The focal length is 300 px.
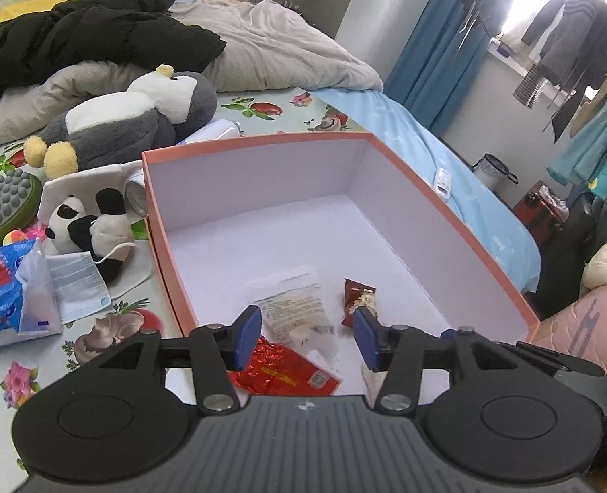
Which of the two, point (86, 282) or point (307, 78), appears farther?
point (307, 78)

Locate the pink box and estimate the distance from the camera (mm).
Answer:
(472, 242), 311 mm

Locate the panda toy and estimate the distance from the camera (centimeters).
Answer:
(88,232), 25.9 centimeters

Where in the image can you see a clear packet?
(295, 308)

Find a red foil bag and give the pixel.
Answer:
[289, 368]

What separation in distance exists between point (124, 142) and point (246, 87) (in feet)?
1.30

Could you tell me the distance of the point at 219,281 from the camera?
12.59 inches

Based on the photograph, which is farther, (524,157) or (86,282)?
(524,157)

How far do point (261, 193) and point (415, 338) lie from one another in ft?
1.03

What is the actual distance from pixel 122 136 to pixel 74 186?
0.08 metres

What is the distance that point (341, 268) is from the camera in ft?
1.25

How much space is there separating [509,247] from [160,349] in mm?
675

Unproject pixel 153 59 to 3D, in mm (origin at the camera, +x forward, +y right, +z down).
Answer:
(411, -270, -331)

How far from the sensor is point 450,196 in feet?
1.94

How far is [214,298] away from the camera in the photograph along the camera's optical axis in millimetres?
305

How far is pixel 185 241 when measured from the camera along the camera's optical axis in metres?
0.34

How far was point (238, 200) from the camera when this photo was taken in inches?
14.31

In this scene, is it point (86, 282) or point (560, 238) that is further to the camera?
point (560, 238)

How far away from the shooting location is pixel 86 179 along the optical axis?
259mm

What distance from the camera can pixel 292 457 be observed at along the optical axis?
0.04 metres

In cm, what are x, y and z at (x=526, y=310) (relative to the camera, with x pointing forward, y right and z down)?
(26.2, 24.8, 7.2)
